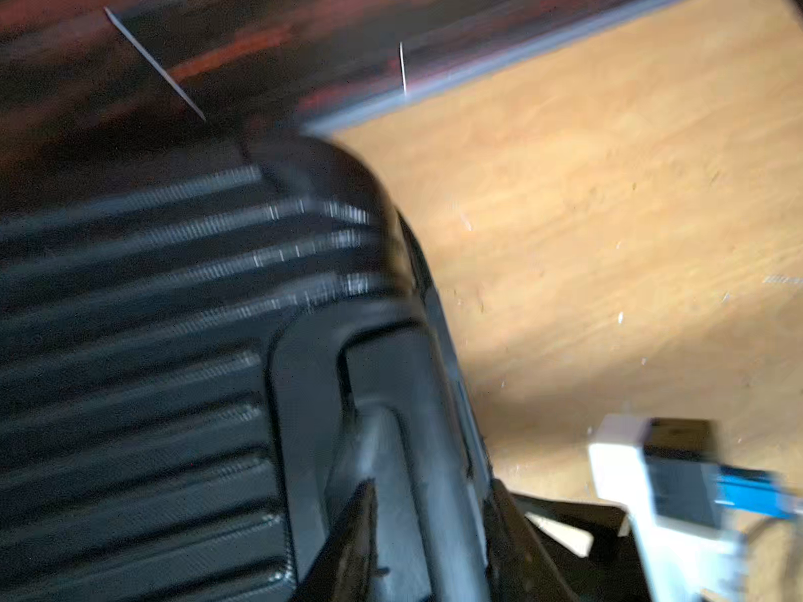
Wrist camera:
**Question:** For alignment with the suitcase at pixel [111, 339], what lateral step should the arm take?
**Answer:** Maybe 0.126 m to the left.

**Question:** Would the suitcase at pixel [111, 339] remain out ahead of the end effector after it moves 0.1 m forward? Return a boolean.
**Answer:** false

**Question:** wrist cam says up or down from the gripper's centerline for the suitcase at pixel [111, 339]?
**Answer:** Up, toward the suitcase at pixel [111, 339].

